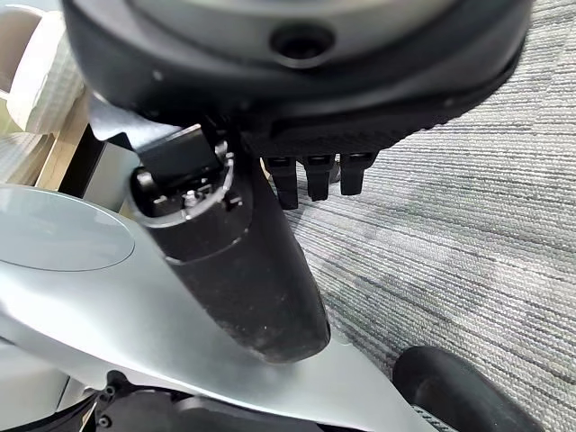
What's the depth of pixel (x=275, y=370) in this frame? Use a full sentence.
The estimated depth of pixel (x=275, y=370) from the camera is 10.2 cm.
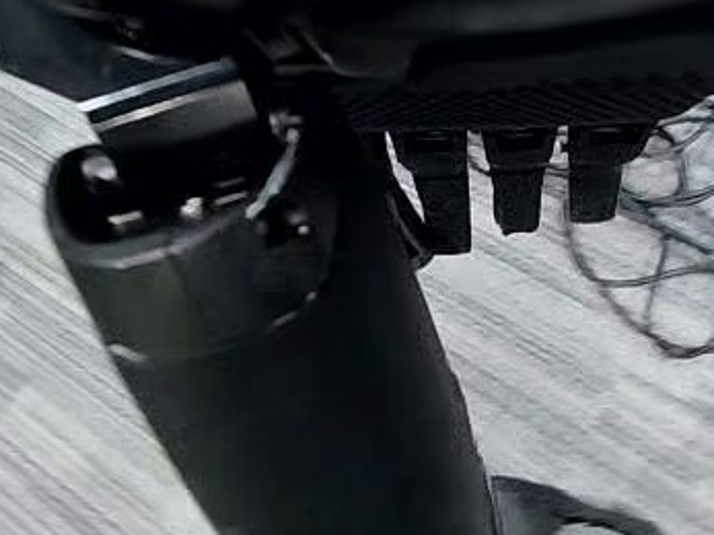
What's the depth of pixel (x=573, y=326) in this frame? Use a full sentence.
The estimated depth of pixel (x=573, y=326) from the camera is 58.6 cm.
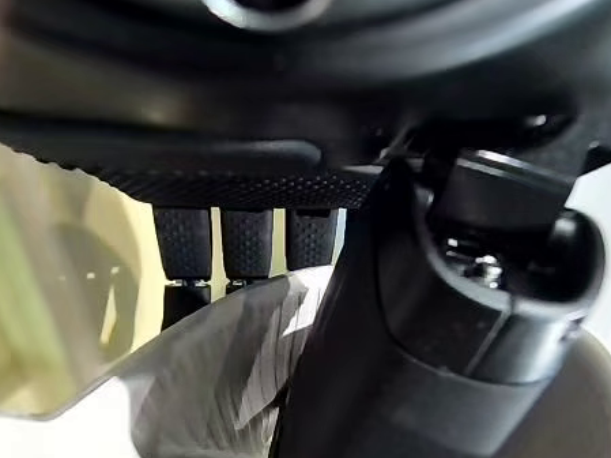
What's the depth of pixel (x=334, y=240) in this frame? Use a full sentence.
The estimated depth of pixel (x=334, y=240) from the camera is 14.0 cm.
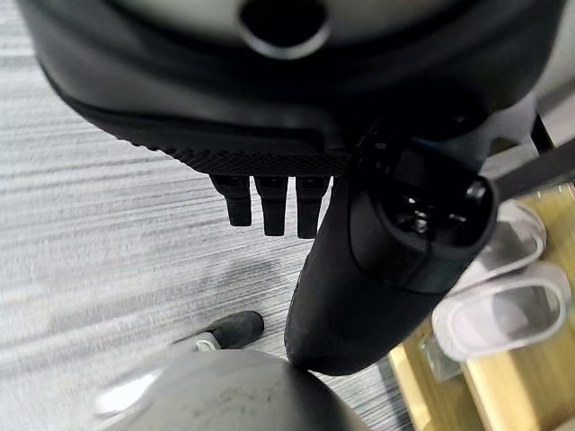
What's the depth of pixel (x=294, y=52) in this frame? Use a full sentence.
The estimated depth of pixel (x=294, y=52) from the camera is 4.3 cm.
